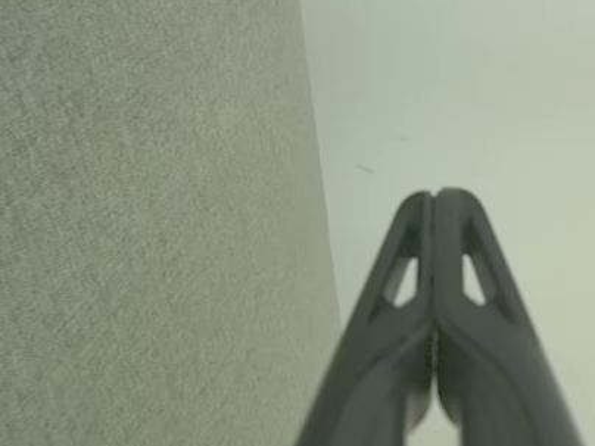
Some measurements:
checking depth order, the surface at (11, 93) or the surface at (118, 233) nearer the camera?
the surface at (11, 93)
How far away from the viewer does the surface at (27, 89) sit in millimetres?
220 mm
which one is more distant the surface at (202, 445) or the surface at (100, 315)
the surface at (202, 445)
